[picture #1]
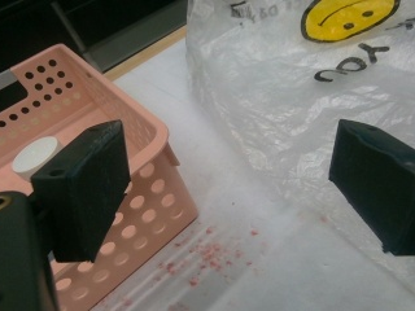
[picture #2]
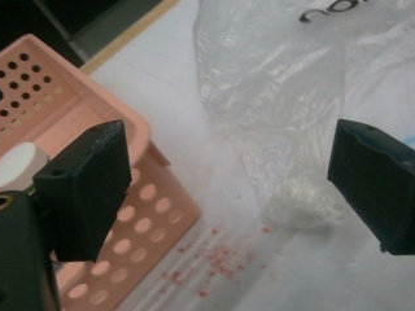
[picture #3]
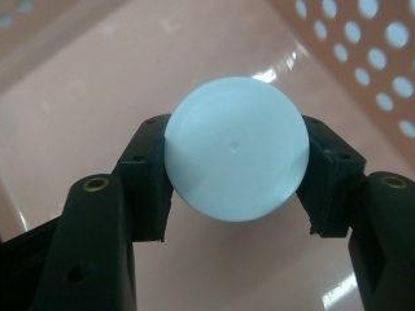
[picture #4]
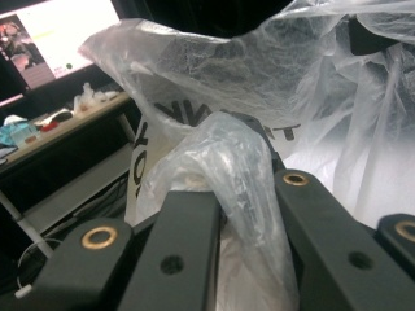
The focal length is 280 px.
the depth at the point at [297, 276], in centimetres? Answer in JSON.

{"answer_cm": 7.0}

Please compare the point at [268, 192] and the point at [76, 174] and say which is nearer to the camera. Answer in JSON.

{"answer": "point at [268, 192]"}

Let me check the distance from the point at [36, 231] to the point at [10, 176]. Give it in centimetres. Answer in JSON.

{"answer_cm": 69.4}

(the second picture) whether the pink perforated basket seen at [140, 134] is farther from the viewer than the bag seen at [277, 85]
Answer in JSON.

{"answer": false}

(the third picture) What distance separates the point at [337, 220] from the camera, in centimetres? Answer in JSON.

{"answer_cm": 7.0}

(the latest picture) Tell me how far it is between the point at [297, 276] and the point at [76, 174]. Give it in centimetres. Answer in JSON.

{"answer_cm": 174.1}

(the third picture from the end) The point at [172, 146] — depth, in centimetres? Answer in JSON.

{"answer_cm": 24.0}

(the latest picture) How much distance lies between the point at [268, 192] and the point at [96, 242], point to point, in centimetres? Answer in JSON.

{"answer_cm": 4.6}

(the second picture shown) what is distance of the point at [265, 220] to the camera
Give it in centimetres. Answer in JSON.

{"answer_cm": 16.8}

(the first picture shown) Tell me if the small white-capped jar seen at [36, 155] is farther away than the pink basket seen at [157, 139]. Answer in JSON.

{"answer": true}

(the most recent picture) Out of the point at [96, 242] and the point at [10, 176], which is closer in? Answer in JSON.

{"answer": "point at [96, 242]"}

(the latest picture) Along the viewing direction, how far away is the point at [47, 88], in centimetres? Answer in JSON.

{"answer_cm": 144.0}

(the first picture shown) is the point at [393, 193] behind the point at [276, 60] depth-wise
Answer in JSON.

{"answer": false}

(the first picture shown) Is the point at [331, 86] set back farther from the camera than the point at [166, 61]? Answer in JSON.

{"answer": false}

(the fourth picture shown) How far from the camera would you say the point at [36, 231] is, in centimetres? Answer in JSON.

{"answer_cm": 147.0}

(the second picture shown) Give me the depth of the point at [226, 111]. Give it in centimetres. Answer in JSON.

{"answer_cm": 24.0}

